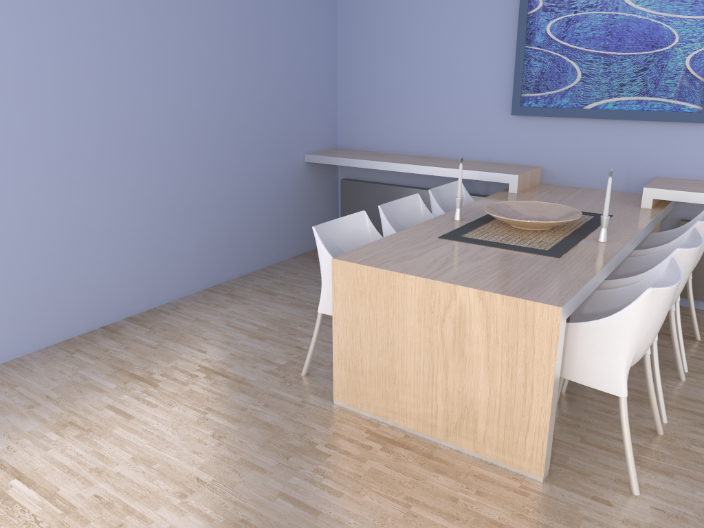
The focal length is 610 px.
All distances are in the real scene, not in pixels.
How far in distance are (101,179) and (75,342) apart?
0.96 meters

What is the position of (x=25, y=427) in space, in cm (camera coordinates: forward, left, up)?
(269, 144, -72)

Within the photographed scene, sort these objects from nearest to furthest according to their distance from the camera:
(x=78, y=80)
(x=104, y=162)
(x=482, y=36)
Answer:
1. (x=78, y=80)
2. (x=104, y=162)
3. (x=482, y=36)

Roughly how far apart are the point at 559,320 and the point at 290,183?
319 centimetres

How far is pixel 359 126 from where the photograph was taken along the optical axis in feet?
17.1

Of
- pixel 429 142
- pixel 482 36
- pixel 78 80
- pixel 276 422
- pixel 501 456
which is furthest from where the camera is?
pixel 429 142

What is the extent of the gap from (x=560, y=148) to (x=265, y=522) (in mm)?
3263

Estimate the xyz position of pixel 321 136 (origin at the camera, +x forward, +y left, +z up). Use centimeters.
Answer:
(516, 26, 108)

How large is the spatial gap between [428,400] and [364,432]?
0.33m

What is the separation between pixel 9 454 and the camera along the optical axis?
2.51 meters

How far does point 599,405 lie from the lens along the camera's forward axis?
286 cm

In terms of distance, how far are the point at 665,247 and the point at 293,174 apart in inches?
112

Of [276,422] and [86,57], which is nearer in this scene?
[276,422]

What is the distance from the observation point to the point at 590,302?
2653 millimetres

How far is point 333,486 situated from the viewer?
7.58ft

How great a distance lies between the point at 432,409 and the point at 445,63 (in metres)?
2.98

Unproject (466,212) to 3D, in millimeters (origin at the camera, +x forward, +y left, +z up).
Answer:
(3509, -659, 295)

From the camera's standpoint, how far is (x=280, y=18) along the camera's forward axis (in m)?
4.53

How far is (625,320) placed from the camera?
7.06ft

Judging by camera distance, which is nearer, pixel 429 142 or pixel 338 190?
pixel 429 142

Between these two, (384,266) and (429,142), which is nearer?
(384,266)

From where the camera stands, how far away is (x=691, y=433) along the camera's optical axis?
2640 mm

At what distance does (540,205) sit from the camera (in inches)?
133
